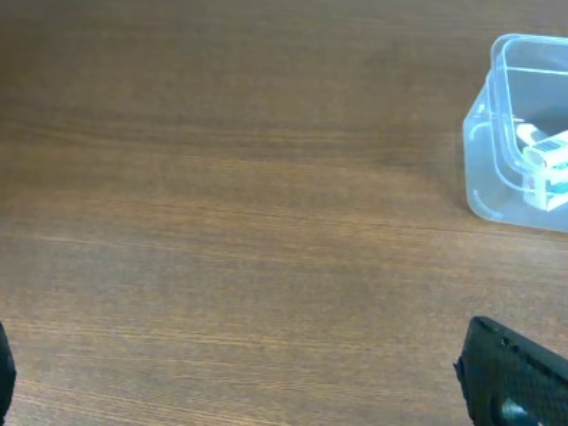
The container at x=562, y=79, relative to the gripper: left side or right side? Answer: Right.
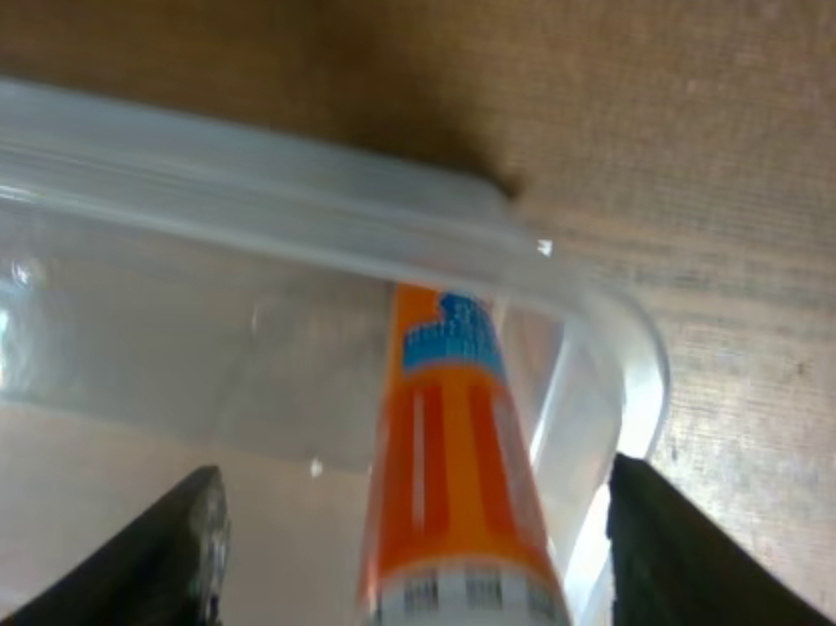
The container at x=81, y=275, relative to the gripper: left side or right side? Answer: Left.
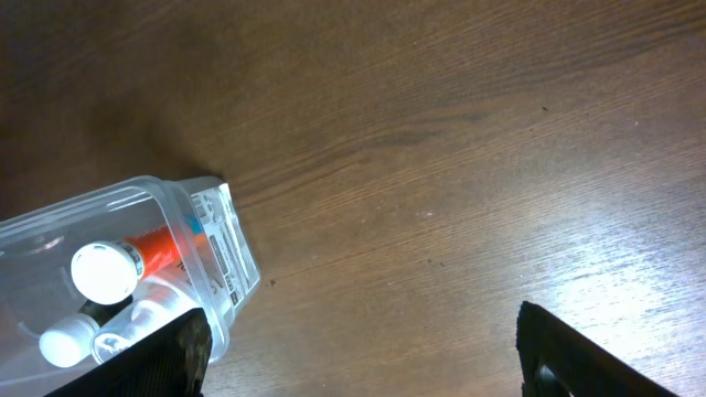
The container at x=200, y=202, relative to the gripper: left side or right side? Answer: Left.
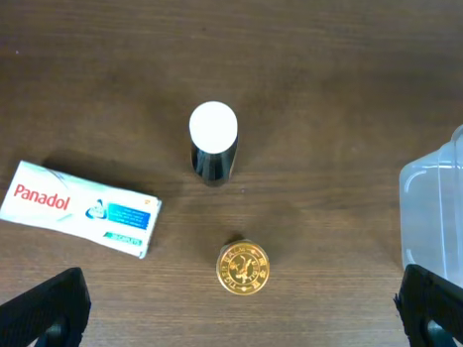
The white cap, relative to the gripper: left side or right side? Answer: Left.
